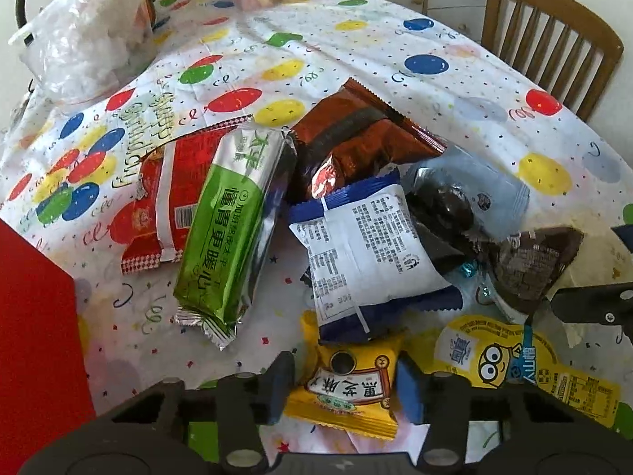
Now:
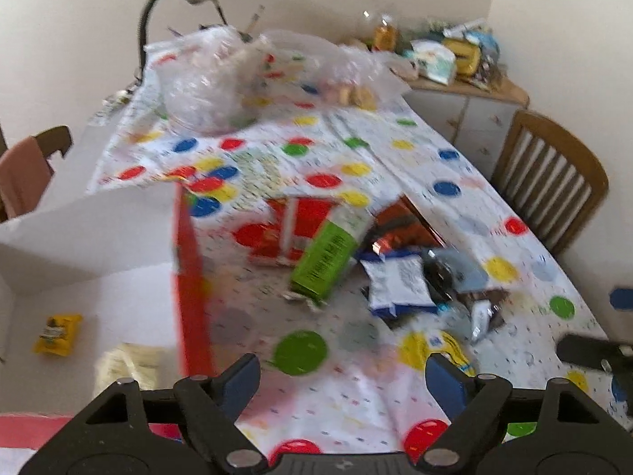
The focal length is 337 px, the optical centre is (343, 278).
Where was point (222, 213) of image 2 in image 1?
[99, 200]
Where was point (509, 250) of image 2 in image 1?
[546, 140]
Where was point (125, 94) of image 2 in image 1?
[28, 96]
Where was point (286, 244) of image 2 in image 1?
[165, 226]
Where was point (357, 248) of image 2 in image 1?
[267, 200]
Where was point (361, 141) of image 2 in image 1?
[290, 34]
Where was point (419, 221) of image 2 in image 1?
[386, 116]
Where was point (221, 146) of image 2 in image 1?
[108, 107]
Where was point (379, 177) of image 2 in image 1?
[318, 71]
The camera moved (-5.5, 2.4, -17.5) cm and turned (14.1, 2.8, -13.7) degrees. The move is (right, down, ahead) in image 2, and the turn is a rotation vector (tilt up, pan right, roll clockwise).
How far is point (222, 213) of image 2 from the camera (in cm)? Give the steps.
In image 1: (99, 200)
Lens distortion: too large to triangulate
Depth ≈ 41.8 cm
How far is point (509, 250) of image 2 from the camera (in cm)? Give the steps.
In image 1: (546, 140)
Lens distortion: too large to triangulate
Depth ≈ 44.2 cm
